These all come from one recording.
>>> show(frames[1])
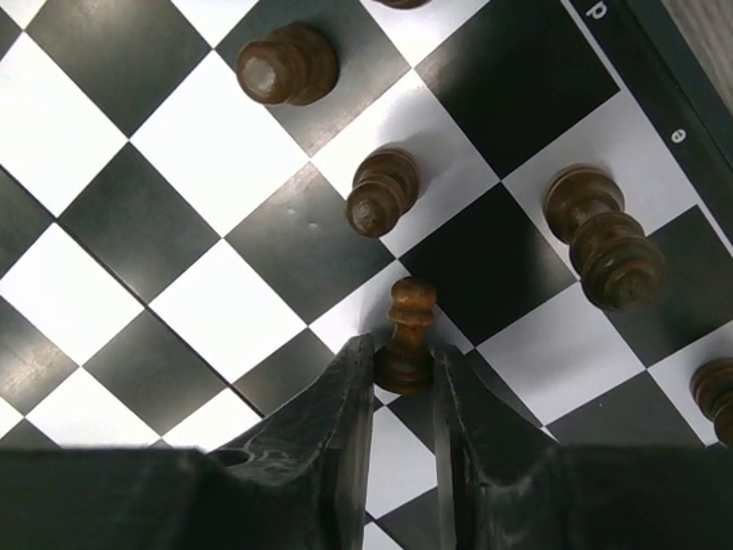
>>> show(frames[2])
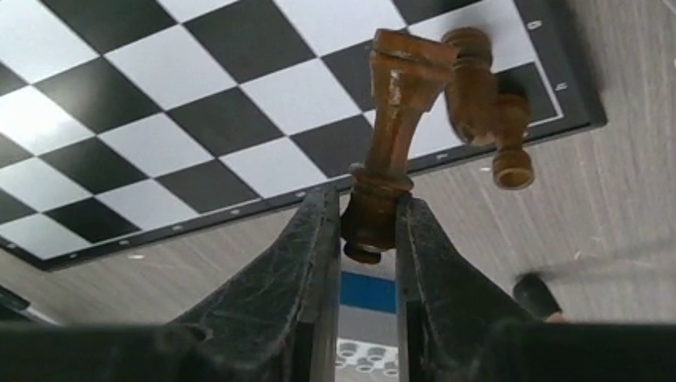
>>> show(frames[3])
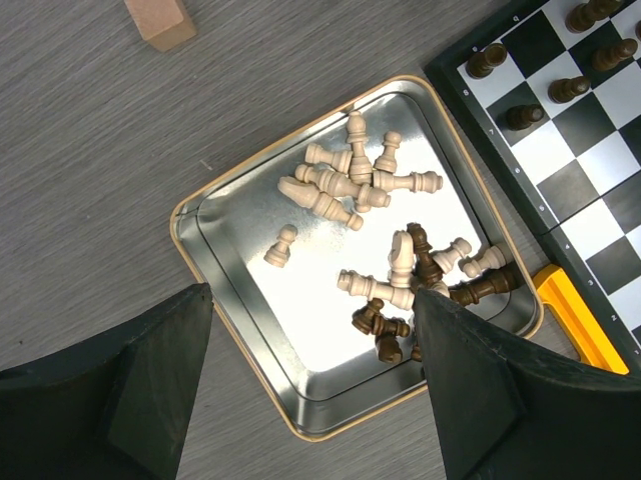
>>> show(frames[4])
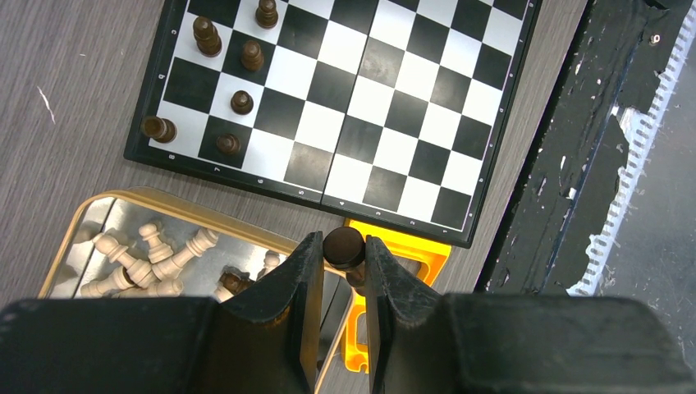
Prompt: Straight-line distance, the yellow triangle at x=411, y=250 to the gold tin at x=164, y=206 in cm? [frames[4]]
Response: about 19.2 centimetres

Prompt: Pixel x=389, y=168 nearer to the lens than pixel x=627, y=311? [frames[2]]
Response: yes

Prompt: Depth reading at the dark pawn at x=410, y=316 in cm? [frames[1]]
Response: about 13.7 centimetres

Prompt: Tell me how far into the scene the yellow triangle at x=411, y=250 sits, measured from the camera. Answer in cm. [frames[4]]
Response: about 30.3 centimetres

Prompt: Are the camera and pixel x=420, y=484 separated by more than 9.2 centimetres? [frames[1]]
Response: yes

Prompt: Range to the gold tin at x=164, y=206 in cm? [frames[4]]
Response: about 22.3 centimetres

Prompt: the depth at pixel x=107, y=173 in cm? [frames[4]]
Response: about 25.6 centimetres

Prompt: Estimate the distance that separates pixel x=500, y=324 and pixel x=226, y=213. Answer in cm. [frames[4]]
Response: about 26.9 centimetres

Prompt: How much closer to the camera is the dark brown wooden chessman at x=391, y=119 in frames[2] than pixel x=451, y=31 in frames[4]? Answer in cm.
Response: 15.4 centimetres

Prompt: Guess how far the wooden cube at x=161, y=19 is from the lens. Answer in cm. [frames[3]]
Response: about 27.7 centimetres

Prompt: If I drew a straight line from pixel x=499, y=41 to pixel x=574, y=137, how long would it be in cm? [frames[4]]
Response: about 13.1 centimetres

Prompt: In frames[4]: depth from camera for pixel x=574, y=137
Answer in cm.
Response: about 35.1 centimetres

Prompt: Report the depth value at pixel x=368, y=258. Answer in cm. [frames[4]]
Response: about 11.7 centimetres

